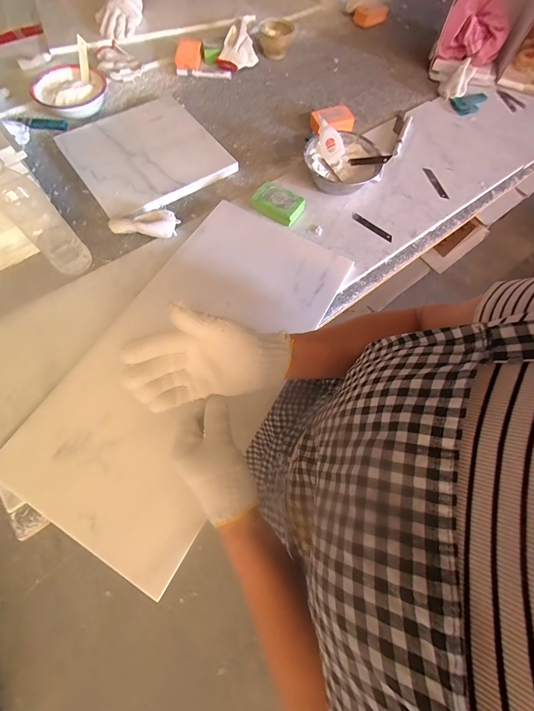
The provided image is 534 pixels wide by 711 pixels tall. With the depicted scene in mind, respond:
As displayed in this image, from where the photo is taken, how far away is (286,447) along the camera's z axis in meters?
0.412

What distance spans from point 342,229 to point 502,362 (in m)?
0.498

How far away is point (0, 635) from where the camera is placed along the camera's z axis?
91.1cm

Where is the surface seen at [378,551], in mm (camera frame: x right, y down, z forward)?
(61, 108, 153)

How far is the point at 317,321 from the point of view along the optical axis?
19.66 inches

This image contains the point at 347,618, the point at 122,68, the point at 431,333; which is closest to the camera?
the point at 347,618

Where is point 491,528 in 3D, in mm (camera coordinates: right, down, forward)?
(111, 86, 138)

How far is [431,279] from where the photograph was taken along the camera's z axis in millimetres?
1439

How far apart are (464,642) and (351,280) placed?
50.6 centimetres

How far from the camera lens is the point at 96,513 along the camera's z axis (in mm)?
378

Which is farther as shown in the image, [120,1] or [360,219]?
[120,1]

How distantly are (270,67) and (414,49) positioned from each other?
1.595 feet

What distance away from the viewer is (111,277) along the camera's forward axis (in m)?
0.503

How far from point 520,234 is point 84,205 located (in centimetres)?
199.2

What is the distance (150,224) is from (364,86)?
0.761 m

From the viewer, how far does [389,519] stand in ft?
0.521

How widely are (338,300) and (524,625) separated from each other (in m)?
0.468

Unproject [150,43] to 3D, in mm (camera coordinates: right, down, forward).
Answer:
(-331, -882, 796)

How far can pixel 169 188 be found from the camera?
0.598 metres

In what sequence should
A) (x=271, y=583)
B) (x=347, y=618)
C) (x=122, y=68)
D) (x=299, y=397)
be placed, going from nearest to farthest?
1. (x=347, y=618)
2. (x=271, y=583)
3. (x=299, y=397)
4. (x=122, y=68)

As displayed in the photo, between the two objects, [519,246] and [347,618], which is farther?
[519,246]

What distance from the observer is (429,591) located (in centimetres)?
13.5

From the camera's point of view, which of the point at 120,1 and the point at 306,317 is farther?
the point at 120,1
